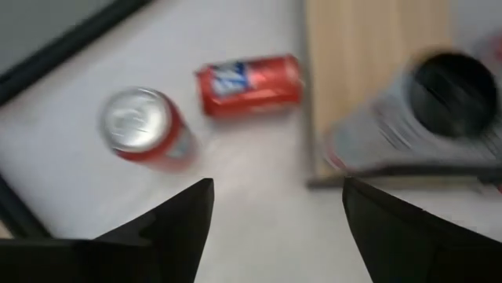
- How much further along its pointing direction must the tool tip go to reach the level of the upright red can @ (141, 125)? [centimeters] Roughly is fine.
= 10
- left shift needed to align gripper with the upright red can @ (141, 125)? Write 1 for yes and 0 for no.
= 1
